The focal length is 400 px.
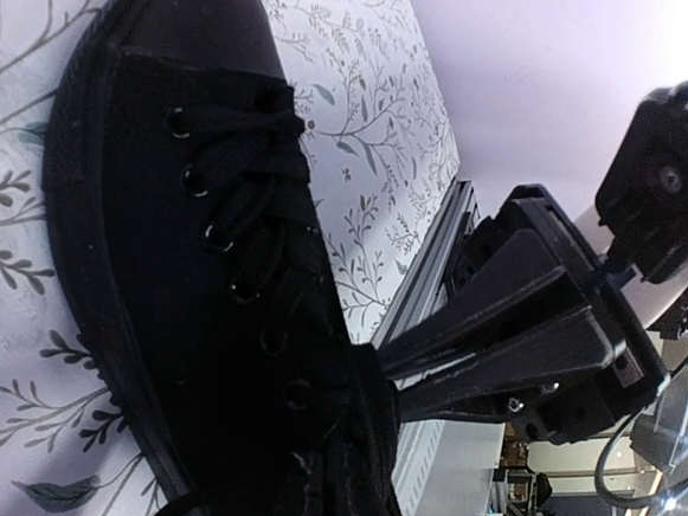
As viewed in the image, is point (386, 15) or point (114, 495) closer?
point (114, 495)

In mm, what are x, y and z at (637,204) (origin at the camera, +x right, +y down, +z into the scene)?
(81, -15, 90)

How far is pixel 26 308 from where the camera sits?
0.09 m

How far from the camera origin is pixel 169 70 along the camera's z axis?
0.305 feet

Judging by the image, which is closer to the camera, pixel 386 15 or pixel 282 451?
pixel 282 451

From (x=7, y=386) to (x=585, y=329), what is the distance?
16.7 centimetres

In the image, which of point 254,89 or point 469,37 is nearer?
point 254,89

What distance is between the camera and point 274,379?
4.15 inches

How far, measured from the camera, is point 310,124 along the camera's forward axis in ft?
0.75

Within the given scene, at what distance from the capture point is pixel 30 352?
0.08 metres

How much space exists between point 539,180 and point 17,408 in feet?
2.42

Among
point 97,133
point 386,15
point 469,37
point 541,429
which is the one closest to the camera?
point 97,133

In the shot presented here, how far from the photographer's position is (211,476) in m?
0.10

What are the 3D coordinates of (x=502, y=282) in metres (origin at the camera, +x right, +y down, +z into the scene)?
(0.051, 0.008, 0.124)

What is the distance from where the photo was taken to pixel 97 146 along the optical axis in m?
0.08

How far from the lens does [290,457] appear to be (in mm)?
105

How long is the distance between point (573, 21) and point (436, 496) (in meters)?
0.67

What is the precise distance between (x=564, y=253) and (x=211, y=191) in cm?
11.8

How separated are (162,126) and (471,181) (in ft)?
2.18

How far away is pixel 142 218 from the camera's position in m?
0.09

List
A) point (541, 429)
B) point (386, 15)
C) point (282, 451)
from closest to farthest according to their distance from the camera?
point (282, 451) → point (541, 429) → point (386, 15)

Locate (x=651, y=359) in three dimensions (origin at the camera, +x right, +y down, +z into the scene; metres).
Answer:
(0.109, 0.035, 0.112)

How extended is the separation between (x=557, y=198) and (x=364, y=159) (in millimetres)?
520
